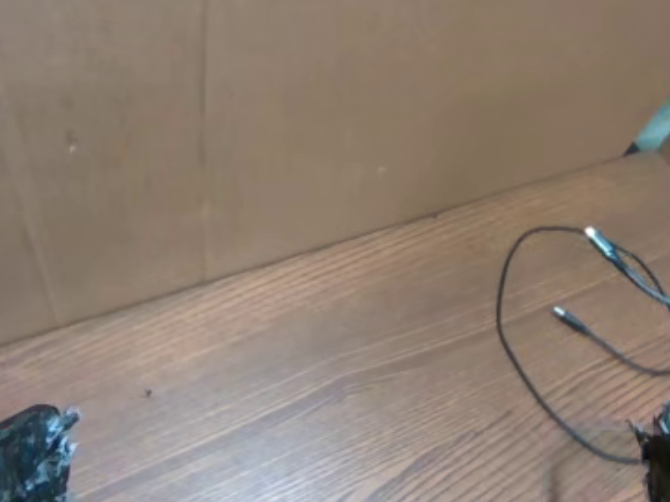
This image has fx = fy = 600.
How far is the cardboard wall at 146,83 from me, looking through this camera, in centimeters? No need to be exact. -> Depth: 43 cm.
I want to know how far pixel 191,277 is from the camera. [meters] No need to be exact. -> Looks like 0.64 m.
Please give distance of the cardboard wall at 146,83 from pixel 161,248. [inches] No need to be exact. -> About 8 in, straight-line.
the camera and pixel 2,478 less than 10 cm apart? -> yep
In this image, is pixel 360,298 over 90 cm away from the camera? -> nope
